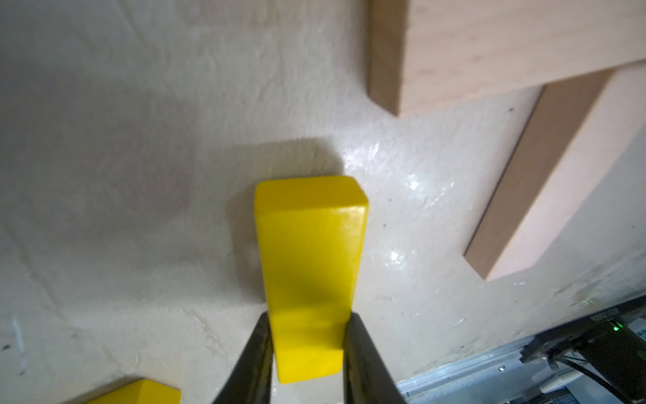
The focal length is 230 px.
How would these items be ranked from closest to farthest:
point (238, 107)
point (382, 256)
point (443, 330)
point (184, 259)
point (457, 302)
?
point (238, 107)
point (184, 259)
point (382, 256)
point (457, 302)
point (443, 330)

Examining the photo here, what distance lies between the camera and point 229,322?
0.11 metres

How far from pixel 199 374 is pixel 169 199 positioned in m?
0.12

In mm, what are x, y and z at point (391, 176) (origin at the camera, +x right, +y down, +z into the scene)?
(26, -6, 78)

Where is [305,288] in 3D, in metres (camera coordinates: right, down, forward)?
(-0.003, 0.029, 0.076)

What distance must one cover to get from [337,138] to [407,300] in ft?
0.38

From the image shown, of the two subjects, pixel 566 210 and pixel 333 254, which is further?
pixel 566 210

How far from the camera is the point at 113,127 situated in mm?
52

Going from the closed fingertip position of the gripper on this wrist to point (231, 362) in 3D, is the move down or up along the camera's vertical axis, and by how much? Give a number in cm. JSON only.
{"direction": "down", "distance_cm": 3.8}

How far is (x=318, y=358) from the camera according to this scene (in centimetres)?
9.8

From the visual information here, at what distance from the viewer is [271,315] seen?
3.16 inches

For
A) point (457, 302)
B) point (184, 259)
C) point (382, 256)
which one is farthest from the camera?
point (457, 302)

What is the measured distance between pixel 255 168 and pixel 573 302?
358 mm

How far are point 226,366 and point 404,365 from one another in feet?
0.58

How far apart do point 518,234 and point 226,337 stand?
0.14m

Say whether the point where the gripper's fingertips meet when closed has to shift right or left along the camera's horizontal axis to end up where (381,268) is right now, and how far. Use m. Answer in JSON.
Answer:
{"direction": "right", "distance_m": 0.032}

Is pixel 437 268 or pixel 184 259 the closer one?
pixel 184 259

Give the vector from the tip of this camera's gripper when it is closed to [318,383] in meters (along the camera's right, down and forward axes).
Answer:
(0.003, 0.097, 0.095)

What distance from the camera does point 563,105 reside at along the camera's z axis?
0.07 m

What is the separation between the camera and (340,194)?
65mm

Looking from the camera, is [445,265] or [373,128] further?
[445,265]

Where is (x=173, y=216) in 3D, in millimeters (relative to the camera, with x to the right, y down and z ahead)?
(-42, 5, 68)

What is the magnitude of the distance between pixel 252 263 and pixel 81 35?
72 mm

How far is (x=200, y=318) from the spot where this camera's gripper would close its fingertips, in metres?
0.05

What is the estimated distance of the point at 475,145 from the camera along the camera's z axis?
80 millimetres

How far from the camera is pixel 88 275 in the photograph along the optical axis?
73mm

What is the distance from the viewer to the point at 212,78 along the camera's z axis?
0.05 m
